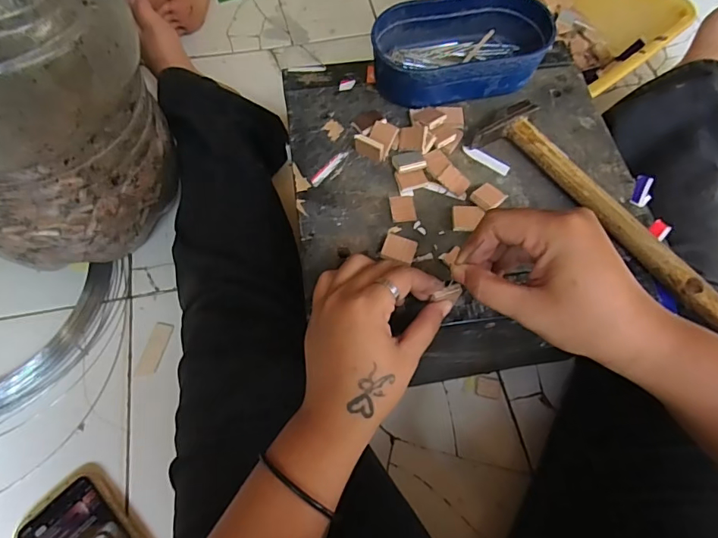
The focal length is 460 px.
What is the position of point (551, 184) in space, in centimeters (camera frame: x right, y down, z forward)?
(15.6, -6.9, 38.0)

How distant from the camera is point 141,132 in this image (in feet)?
1.510

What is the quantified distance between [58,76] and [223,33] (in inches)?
19.10

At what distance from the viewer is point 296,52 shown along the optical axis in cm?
74.0

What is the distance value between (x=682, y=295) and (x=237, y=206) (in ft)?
1.344

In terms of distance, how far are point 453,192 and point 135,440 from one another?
1.325 ft

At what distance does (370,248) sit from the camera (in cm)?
35.4

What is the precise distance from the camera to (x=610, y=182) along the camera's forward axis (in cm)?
38.4

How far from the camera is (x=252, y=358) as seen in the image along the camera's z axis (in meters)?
0.410

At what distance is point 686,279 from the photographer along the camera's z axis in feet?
1.078

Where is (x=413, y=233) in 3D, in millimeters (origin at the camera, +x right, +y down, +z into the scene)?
(42, -28, 361)

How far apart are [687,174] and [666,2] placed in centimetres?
26.1

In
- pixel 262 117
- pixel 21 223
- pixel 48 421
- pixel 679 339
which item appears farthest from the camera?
pixel 262 117

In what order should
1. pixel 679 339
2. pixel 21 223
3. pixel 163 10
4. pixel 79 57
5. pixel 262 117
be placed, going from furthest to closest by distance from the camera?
pixel 163 10, pixel 262 117, pixel 21 223, pixel 79 57, pixel 679 339

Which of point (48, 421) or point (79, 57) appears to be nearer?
point (79, 57)

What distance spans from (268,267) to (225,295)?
0.051 m

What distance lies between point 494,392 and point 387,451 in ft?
0.440

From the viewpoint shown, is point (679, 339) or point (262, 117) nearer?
point (679, 339)

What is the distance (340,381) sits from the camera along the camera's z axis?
10.72 inches

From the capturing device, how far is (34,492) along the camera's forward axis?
0.446 metres

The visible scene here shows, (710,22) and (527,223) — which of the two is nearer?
(527,223)

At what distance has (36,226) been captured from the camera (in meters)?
0.444

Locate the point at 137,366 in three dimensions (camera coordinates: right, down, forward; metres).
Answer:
(-0.247, 0.108, 0.511)
